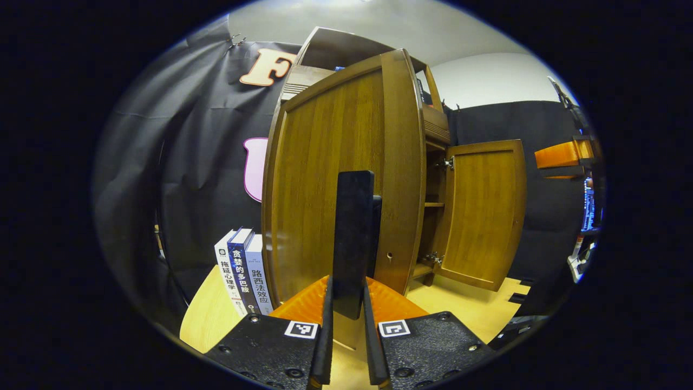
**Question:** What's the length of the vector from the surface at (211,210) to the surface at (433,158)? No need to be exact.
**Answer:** Close to 0.86 metres.

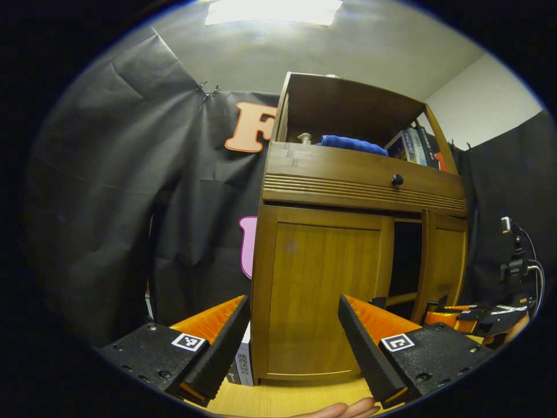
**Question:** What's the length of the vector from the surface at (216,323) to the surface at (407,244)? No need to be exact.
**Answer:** Close to 0.40 metres.

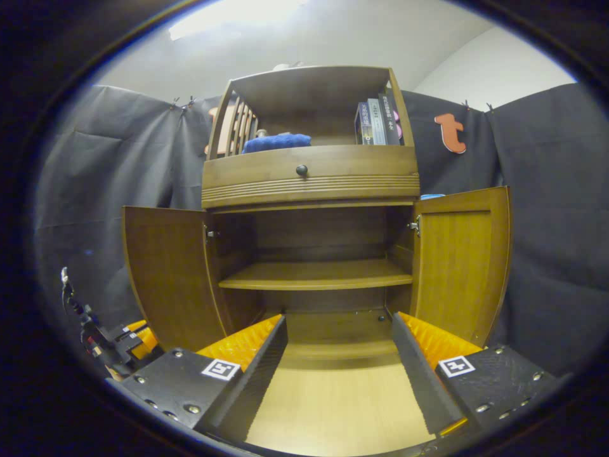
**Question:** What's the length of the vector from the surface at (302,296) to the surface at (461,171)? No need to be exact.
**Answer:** Close to 1.06 metres.

